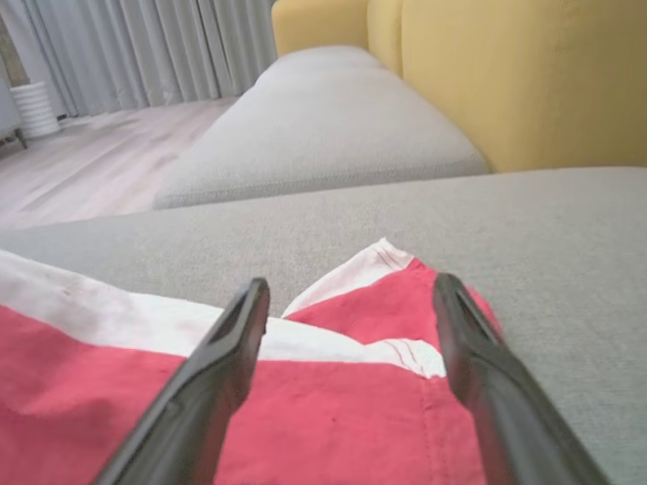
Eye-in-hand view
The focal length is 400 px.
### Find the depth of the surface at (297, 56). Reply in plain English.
It's roughly 222.3cm from the lens.

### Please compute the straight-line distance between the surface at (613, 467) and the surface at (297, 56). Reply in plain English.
The distance is about 235.5cm.

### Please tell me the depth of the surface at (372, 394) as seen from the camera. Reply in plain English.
Depth: 17.5cm.

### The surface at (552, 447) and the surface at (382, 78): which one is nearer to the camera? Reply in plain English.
The surface at (552, 447) is closer.

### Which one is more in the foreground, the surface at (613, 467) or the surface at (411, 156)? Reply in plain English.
The surface at (613, 467) is the nearer one.

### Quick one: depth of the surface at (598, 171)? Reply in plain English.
Somewhere near 44.2cm.

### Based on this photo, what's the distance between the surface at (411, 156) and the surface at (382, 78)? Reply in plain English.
roughly 71.0cm

